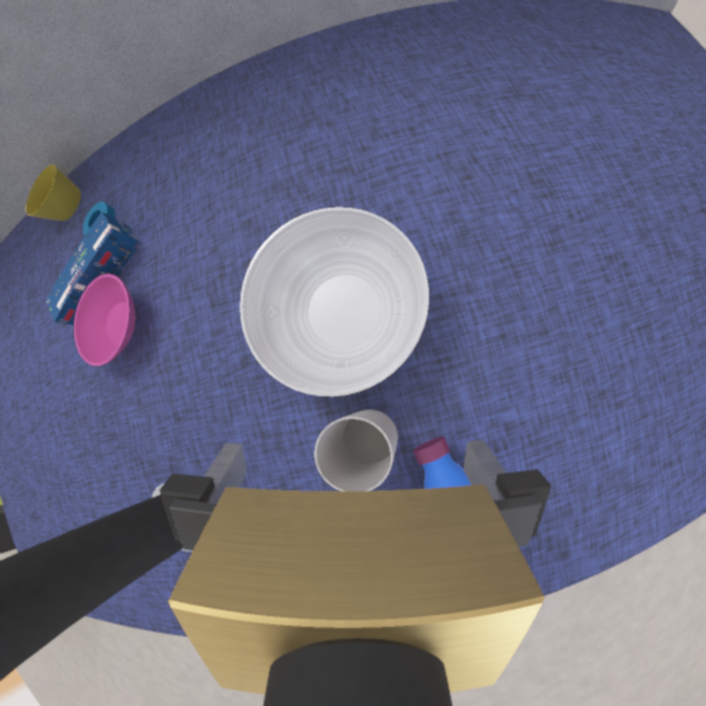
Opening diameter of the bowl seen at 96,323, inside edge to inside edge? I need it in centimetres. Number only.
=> 11
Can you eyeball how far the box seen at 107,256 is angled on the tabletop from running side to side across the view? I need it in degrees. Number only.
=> 45
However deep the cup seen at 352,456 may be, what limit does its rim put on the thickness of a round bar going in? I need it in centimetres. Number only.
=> 6
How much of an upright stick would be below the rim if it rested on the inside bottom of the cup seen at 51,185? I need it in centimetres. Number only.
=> 7
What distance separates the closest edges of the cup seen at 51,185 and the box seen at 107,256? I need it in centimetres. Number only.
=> 15
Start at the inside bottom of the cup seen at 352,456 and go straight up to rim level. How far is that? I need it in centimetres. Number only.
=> 9
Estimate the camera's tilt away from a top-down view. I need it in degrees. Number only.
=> 11
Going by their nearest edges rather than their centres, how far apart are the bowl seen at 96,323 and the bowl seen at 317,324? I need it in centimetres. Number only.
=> 17
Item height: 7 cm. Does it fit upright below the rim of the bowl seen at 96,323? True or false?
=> False.
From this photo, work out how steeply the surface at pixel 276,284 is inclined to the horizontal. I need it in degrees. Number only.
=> 53
